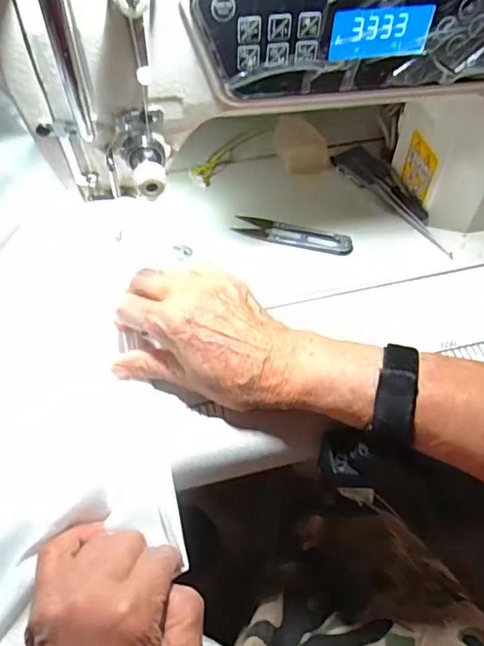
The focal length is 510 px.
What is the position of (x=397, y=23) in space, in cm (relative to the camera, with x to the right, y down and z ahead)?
(8.4, -16.2, 27.6)

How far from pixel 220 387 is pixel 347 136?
336 millimetres

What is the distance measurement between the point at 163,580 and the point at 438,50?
319mm

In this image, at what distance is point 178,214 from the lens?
0.431 m

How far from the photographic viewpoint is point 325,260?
0.408 meters

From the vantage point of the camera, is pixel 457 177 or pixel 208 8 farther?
pixel 457 177

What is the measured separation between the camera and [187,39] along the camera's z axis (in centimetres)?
26.1

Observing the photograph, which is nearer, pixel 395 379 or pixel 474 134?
pixel 395 379

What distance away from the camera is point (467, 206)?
0.406 m

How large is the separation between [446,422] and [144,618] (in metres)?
0.182

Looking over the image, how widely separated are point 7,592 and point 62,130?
0.818ft

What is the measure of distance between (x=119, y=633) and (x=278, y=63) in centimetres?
28.9

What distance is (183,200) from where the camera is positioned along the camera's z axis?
0.442 metres

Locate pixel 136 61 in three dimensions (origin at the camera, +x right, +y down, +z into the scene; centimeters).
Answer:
(-5.5, -13.5, 26.3)

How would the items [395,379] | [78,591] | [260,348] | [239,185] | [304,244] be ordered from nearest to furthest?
[78,591] → [395,379] → [260,348] → [304,244] → [239,185]

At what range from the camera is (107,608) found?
0.226 metres

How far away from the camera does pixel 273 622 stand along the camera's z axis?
0.451 metres

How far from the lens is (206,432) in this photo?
0.330m

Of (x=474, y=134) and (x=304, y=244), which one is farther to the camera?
(x=304, y=244)

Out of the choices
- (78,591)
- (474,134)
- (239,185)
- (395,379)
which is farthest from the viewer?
(239,185)

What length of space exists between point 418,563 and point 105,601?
1.115ft

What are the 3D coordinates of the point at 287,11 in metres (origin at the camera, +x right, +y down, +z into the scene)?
(0.023, -0.156, 0.255)

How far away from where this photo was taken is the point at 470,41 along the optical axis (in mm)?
286
